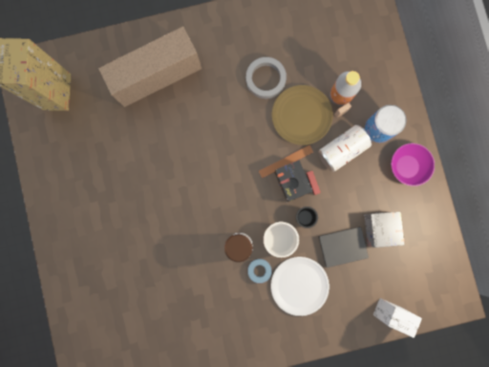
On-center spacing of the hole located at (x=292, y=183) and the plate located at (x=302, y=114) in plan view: 19 centimeters
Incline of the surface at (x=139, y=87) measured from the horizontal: 90°
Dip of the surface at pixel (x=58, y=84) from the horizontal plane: 90°
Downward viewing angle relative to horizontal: 85°
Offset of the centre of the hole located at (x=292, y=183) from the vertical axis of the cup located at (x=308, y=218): 9 centimeters
